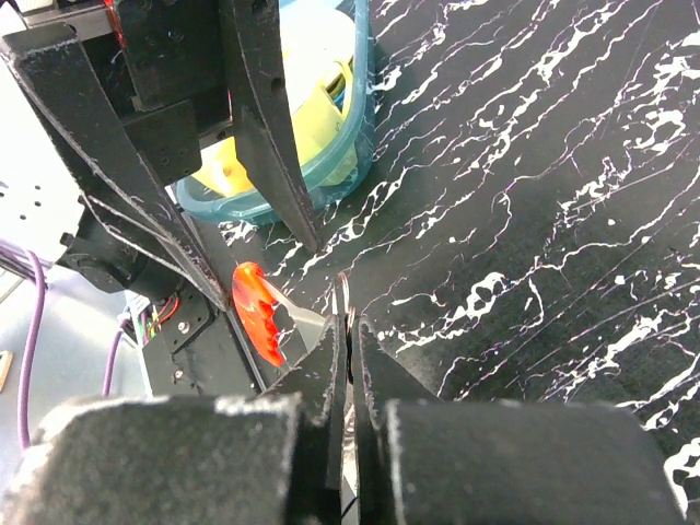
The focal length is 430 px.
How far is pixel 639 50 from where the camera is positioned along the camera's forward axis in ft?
1.248

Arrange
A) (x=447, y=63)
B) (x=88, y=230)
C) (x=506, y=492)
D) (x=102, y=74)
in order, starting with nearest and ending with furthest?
(x=506, y=492)
(x=102, y=74)
(x=88, y=230)
(x=447, y=63)

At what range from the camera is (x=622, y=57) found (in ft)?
1.263

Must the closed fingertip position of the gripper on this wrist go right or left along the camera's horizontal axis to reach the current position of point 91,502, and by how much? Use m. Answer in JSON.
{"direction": "left", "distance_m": 0.017}

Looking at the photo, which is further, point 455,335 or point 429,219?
point 429,219

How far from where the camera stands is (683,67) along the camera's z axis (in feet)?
1.160

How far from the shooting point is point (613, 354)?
289 millimetres

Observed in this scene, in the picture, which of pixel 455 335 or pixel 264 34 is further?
pixel 455 335

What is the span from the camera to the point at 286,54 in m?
0.607

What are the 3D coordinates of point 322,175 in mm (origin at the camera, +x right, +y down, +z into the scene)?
(-30, -86, 402)

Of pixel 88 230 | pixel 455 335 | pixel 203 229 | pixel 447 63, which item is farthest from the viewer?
pixel 203 229

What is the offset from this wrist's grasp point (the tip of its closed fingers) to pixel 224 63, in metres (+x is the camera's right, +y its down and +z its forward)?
(-0.056, -0.110, 0.041)

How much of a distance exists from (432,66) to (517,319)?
330mm

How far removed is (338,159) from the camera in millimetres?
398

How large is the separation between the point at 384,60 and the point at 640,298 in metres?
0.420

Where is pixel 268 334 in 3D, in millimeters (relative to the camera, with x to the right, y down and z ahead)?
(-42, 33, 210)

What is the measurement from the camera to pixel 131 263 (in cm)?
47.2

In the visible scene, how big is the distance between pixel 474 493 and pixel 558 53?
19.46 inches

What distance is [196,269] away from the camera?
0.617 feet

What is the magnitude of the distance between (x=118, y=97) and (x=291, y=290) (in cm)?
30.3

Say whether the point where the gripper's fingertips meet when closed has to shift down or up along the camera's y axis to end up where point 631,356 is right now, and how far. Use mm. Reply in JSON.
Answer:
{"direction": "down", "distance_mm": 40}

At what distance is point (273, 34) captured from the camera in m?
0.179

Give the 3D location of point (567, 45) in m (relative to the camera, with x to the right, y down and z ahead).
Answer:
(0.212, -0.221, 0.422)

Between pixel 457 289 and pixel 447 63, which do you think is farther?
pixel 447 63

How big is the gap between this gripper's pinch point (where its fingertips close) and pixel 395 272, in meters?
0.259

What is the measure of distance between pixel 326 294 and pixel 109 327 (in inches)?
14.04

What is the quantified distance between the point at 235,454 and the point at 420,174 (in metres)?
0.426
